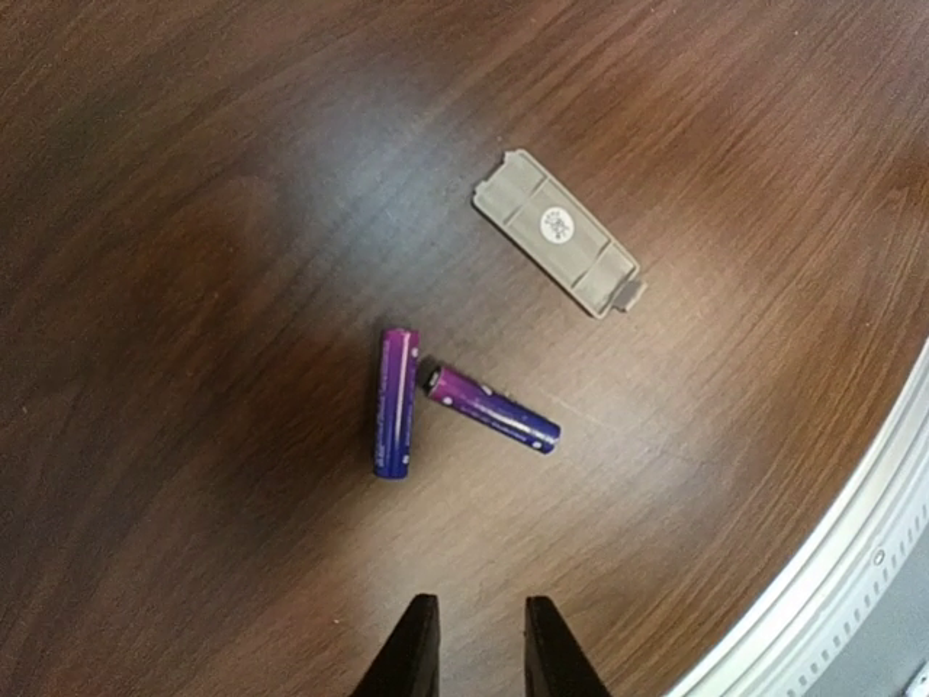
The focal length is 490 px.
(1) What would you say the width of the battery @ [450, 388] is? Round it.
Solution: 1 cm
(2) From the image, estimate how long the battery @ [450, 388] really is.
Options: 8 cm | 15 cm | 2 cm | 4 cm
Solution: 4 cm
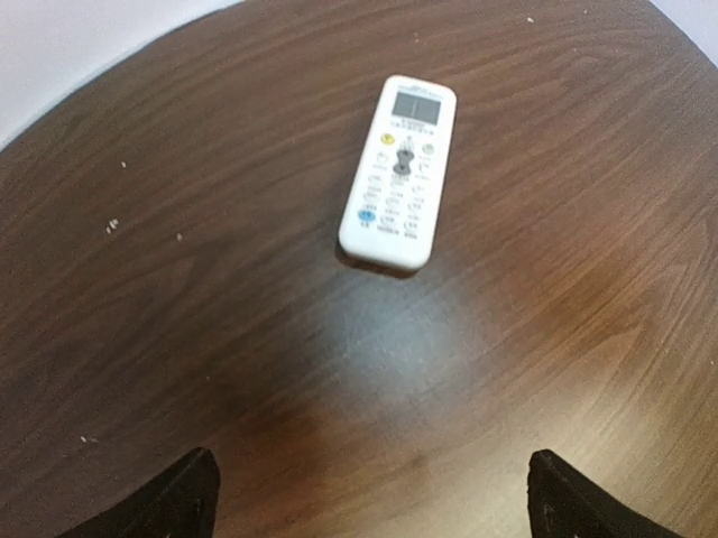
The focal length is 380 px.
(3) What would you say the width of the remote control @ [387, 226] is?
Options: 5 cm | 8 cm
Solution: 5 cm
